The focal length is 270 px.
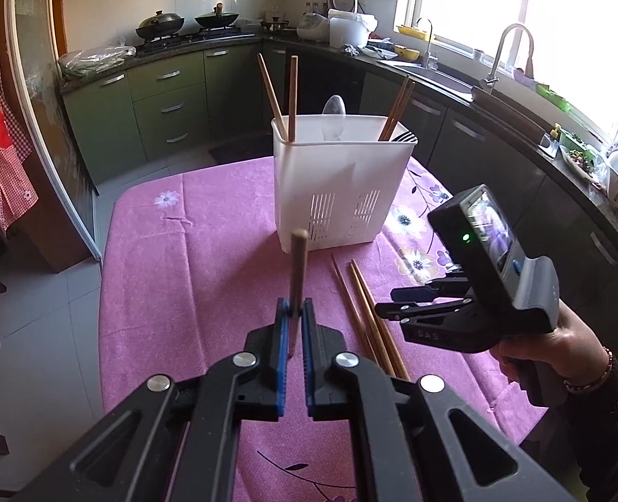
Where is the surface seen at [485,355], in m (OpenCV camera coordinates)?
(0.221, 0.132, 0.271)

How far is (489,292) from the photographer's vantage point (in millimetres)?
158

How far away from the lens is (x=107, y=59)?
91.9 cm

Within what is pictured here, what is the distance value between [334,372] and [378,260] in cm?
28.4

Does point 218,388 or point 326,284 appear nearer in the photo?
point 218,388

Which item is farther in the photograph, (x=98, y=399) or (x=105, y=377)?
(x=98, y=399)

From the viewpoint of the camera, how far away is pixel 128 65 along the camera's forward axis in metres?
0.983

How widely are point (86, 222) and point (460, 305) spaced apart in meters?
1.538

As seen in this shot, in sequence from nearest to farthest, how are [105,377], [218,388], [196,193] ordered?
[218,388] → [105,377] → [196,193]

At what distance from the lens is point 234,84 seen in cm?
149.5

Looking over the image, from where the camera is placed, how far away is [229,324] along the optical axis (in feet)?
0.909

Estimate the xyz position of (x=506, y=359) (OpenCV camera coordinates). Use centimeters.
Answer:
(17.4, 9.6, 17.9)

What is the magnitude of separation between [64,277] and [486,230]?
164.1cm

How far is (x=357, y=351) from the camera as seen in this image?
0.888ft

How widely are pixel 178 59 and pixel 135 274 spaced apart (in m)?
1.505

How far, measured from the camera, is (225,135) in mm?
1759

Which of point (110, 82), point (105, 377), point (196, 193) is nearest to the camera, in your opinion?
point (105, 377)

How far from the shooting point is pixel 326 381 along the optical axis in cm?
7.9

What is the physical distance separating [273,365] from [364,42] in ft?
4.979

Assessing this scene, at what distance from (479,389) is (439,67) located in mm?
1529

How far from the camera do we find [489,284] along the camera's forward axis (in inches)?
6.18

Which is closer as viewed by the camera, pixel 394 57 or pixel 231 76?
pixel 394 57

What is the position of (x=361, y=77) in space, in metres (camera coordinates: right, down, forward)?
(0.236, -0.732, 0.981)
